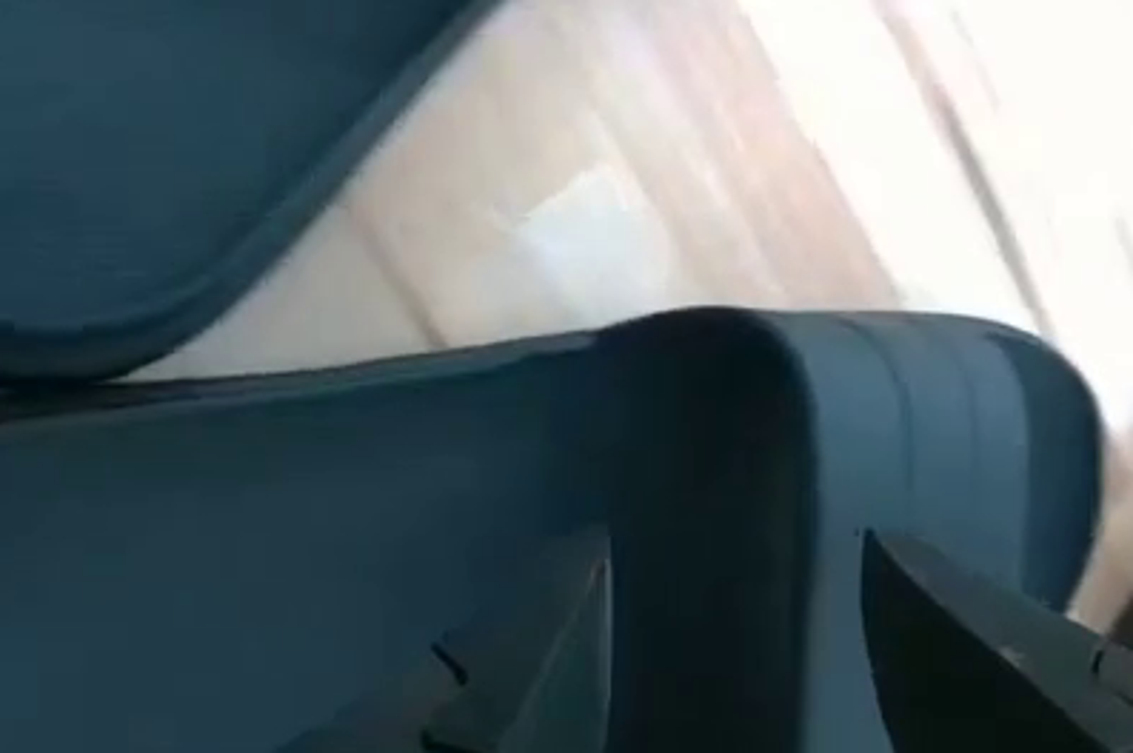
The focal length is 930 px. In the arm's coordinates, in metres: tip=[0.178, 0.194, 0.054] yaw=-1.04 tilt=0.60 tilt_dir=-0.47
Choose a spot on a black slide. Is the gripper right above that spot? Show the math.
Black slide: pixel (115, 577)
Going straight down, the gripper lands at: (543, 493)
Gap right in the image: about -0.066 m
Gap up in the image: about -0.008 m
Image right, in the arm's axes = (cos(yaw), sin(yaw)) = (cos(-1.04), sin(-1.04)) = (0.506, -0.862)
Image up, in the arm's axes = (-sin(yaw), cos(yaw)) = (0.862, 0.506)
Move = gap right * image right + gap up * image up = -0.066 * (0.506, -0.862) + (-0.008) * (0.862, 0.506) = (-0.040, 0.053) m
New position = tip + move = (0.178, 0.194) + (-0.040, 0.053) = (0.138, 0.247) m
Length of the move = sqrt((-0.040)^2 + 0.053^2) = 0.066 m
Lined up (within 0.02 m)? 0.066 >= 0.02, so no
